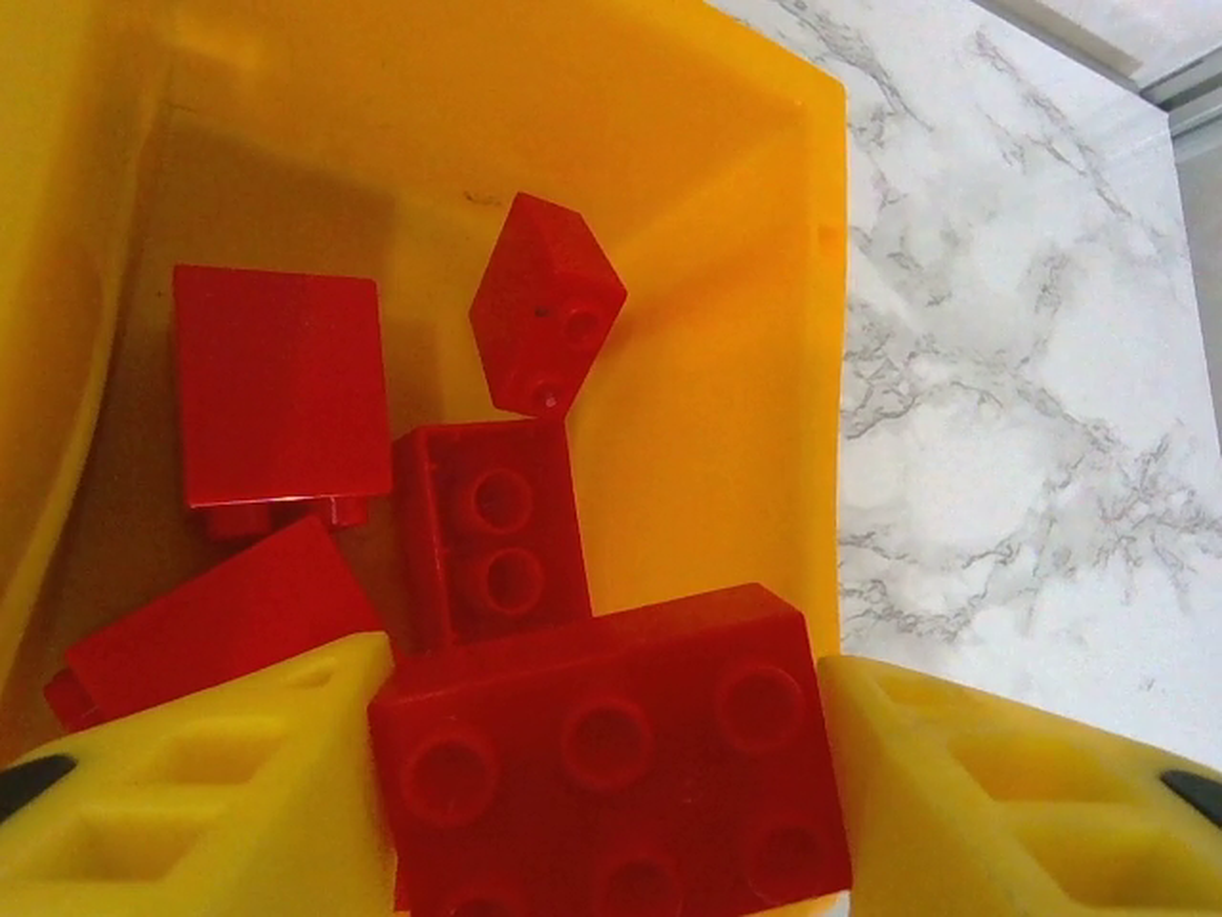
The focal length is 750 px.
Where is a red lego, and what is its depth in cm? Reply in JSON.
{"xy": [631, 763], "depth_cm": 7.8}
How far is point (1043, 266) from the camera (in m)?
0.315
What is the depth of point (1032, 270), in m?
0.311
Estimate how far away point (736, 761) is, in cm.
8.1
